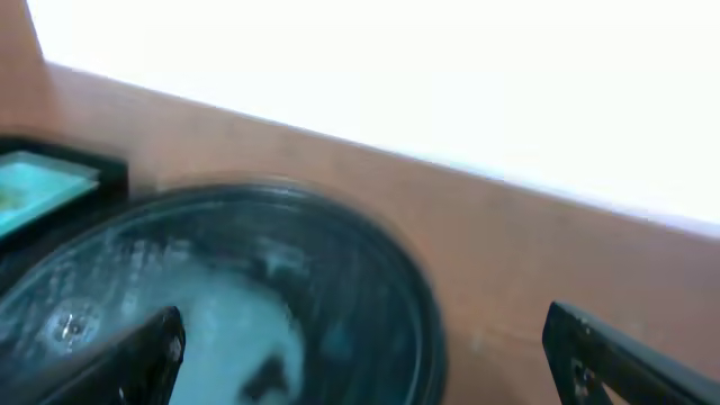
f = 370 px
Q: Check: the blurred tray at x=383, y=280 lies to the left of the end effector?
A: nope
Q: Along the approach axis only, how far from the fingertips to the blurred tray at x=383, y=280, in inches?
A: 8.0 in
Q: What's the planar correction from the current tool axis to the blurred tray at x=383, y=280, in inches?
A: right by 0.9 in, down by 5.3 in
